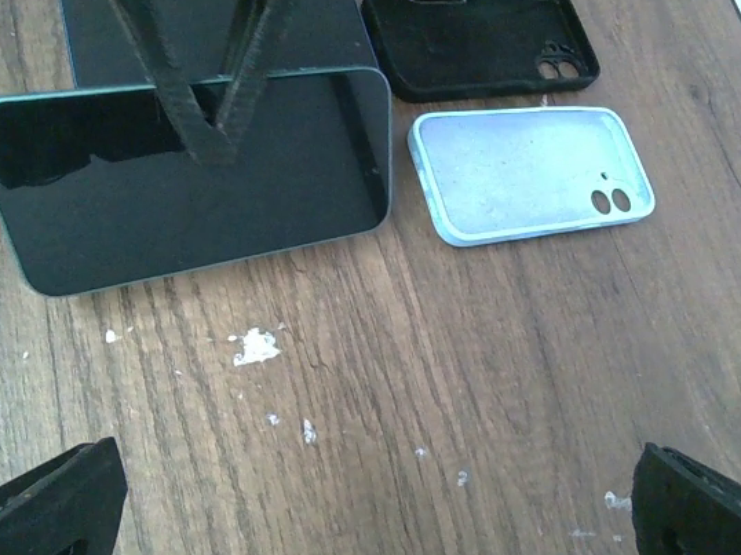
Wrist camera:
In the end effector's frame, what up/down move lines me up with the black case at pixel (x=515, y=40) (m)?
Shift 0.070 m up.
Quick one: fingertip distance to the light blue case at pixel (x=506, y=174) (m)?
0.242 m from the fingertips.
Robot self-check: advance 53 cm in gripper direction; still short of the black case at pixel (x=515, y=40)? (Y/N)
N
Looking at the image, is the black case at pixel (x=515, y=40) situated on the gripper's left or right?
Right, I think.
